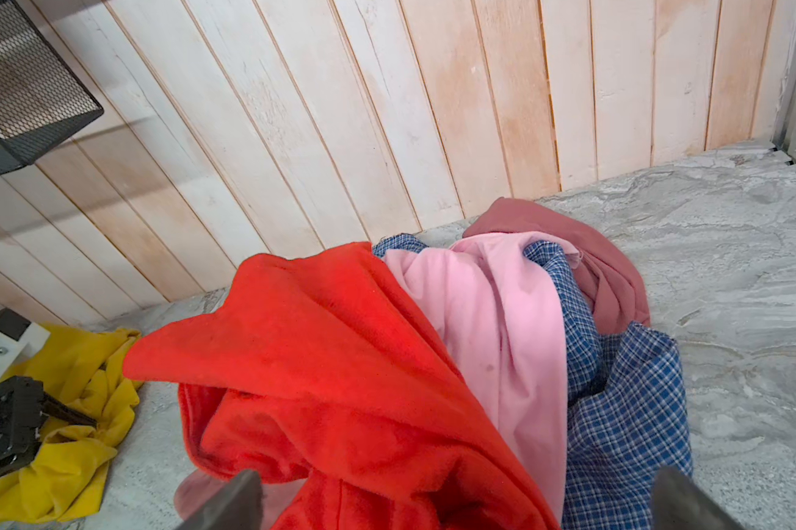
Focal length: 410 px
**How far into the scene is the red garment at x=354, y=381, counting from the camera?**
0.191 meters from the camera.

**How much approach distance remains between the fingertips and the maroon garment at x=601, y=260?**
0.288 meters ahead.

**I need the approach-axis distance from the fingertips to the pink garment at x=493, y=329.**
I'd say 0.176 meters.

**Quick check: fingertips to the blue checked garment at x=619, y=443, along the approach axis, how far?**
0.095 meters or so.

**L/R offset to the blue checked garment at x=619, y=443 from the tips?**
About 0.091 meters right.

**Is the red garment at x=354, y=381 left or right of the gripper, and by how much?**
0.047 meters left or so.

**With a tolerance of 0.049 meters, is the gripper pointed at the pink garment at x=493, y=329? (Y/N)**
N

**hmm, the maroon garment at x=601, y=260... left of my hand or right?**
For the maroon garment at x=601, y=260, it's right.

